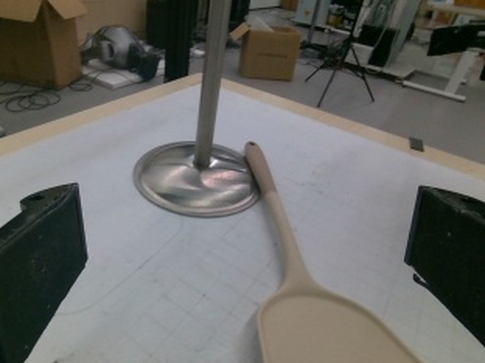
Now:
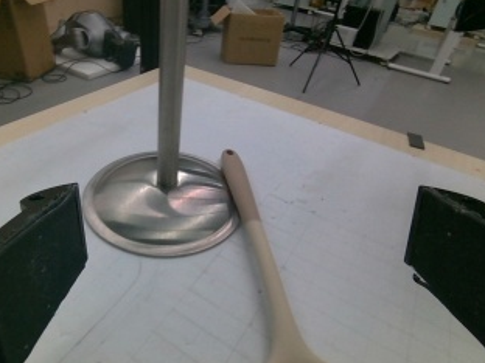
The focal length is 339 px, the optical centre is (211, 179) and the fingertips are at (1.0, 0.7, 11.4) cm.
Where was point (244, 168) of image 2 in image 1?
[264, 155]
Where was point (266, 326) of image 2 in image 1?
[281, 267]
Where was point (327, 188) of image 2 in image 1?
[333, 175]
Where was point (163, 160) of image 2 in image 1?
[200, 144]
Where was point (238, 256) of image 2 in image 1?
[259, 220]
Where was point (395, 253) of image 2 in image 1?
[389, 226]
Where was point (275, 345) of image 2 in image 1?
[287, 278]
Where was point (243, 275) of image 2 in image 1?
[262, 232]
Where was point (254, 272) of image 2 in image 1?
[271, 231]
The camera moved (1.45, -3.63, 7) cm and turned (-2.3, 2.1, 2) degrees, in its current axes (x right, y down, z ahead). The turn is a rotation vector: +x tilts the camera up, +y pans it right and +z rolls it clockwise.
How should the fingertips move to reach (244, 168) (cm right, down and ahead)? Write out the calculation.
Match in image 1: (264, 155)
Lens distortion: small
With the camera's turn undone = (264, 155) rotated by (2.3, -2.1, -2) degrees = (250, 140)
Parallax in y = 140 - 168 = -28 px
Pixels from centre = 140 - 179 = -39 px
Depth = (focal length * move down - pixels from centre * move ahead) / parallax = (339 * (-3.63) - (-39) * 7) / (-28) = (-1230.57 - (-273)) / (-28) = -957.57 / (-28) = 34.2 cm
Right of the camera = (x - centre x) * depth / focal length = (244 - 211) * 34.2 / 339 = 3.3 cm
Down from the camera = (y - centre y) * depth / focal length = (168 - 179) * 34.2 / 339 = -1.1 cm
Offset = (right, down, depth) - fingertips = (3.3, -1.1, 34.2) - (1.0, 0.7, 11.4) = (2.3, -1.8, 22.8) cm
Between the fingers? no
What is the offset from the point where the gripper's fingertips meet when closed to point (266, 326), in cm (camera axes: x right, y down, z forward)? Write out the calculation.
Match in image 1: (281, 267)
Lens distortion: small
With the camera's turn undone = (281, 267) rotated by (2.3, -2.1, -2) degrees = (270, 250)
Parallax in y = 250 - 326 = -76 px
Pixels from centre = 250 - 179 = 71 px
Depth = (focal length * move down - pixels from centre * move ahead) / parallax = (339 * (-3.63) - 71 * 7) / (-76) = (-1230.57 - 497) / (-76) = -1727.57 / (-76) = 22.7 cm
Right of the camera = (x - centre x) * depth / focal length = (266 - 211) * 22.7 / 339 = 3.7 cm
Down from the camera = (y - centre y) * depth / focal length = (326 - 179) * 22.7 / 339 = 9.8 cm
Offset = (right, down, depth) - fingertips = (3.7, 9.8, 22.7) - (1.0, 0.7, 11.4) = (2.7, 9.1, 11.3) cm
Between the fingers? no
